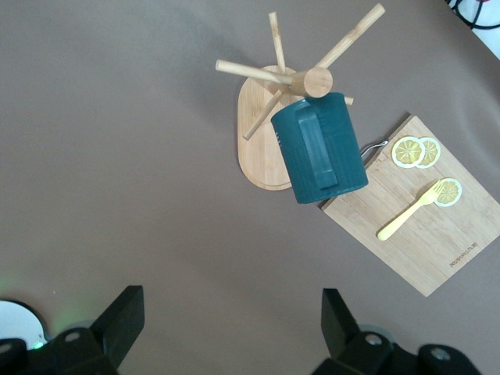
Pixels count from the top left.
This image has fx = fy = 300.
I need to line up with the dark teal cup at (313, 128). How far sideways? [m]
0.065 meters to the right
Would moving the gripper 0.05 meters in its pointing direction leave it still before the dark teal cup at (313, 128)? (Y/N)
Y
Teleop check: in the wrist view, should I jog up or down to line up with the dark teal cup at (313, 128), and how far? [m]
0.108 meters up
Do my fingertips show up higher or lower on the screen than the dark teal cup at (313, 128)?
lower
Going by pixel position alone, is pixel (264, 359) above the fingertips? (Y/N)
N
